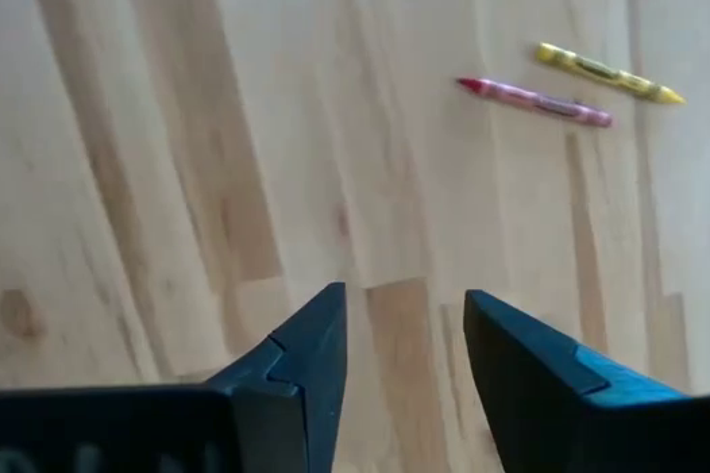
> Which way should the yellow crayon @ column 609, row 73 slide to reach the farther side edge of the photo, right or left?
left
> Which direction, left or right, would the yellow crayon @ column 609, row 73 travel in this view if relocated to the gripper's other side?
left
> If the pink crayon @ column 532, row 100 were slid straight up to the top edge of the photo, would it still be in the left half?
no
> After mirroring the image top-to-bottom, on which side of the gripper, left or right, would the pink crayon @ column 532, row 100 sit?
right
